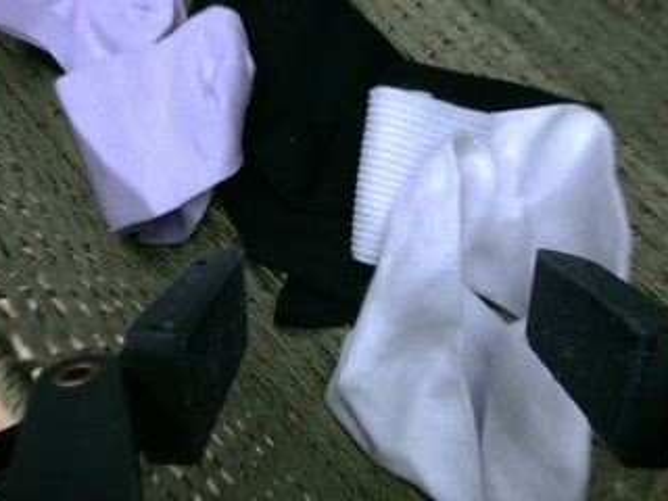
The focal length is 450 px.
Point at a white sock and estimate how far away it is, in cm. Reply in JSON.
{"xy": [153, 101], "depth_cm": 20.7}
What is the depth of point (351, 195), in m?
0.209
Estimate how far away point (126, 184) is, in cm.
20.1
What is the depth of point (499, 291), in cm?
20.0
